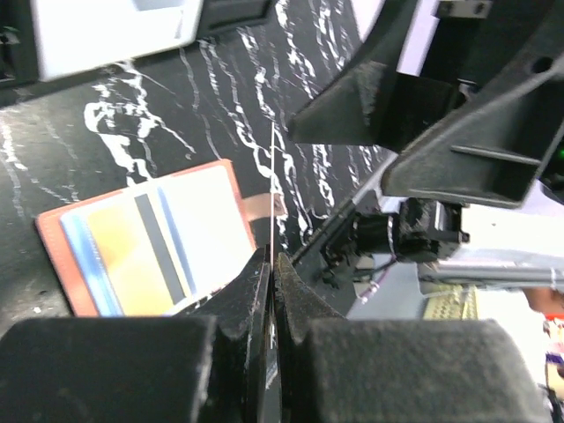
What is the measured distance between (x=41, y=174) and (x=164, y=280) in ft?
0.34

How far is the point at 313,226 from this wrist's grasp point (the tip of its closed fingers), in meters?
0.30

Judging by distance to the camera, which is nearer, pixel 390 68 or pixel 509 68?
pixel 509 68

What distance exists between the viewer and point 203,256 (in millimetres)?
284

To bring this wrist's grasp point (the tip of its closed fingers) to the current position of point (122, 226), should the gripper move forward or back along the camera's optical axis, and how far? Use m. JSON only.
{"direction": "forward", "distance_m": 0.082}

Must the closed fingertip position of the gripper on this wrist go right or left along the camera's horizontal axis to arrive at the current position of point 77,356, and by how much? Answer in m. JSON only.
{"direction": "left", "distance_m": 0.017}

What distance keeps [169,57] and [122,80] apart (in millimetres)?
53

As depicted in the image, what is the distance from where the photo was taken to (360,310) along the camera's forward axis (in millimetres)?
531

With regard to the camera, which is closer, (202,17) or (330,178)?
(202,17)

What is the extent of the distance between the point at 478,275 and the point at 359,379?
823 mm

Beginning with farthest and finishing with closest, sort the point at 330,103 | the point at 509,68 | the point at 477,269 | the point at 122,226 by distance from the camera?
1. the point at 477,269
2. the point at 122,226
3. the point at 330,103
4. the point at 509,68

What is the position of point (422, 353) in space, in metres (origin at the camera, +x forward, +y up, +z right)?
(0.032, -0.013, 0.014)

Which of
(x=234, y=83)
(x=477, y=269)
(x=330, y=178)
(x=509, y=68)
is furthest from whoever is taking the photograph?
(x=477, y=269)

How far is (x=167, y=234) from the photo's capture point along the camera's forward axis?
0.850 feet

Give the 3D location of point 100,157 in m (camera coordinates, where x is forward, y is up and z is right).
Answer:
(0.234, 0.039, -0.120)

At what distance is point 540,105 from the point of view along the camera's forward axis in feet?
0.51

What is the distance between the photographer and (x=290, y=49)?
0.43 meters

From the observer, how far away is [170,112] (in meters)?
0.28

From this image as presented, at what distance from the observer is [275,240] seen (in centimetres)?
37.9

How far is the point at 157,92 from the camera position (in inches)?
10.78

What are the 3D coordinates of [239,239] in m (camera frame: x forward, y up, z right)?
(0.314, -0.023, -0.033)

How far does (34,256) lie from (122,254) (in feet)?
0.16

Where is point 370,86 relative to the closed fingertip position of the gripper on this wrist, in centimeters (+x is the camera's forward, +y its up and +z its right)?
(6.1, 9.7, 6.0)

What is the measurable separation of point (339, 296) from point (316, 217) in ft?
0.40

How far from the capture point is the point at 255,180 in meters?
0.36

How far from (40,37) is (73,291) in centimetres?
14.0

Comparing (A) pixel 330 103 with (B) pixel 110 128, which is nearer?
(A) pixel 330 103
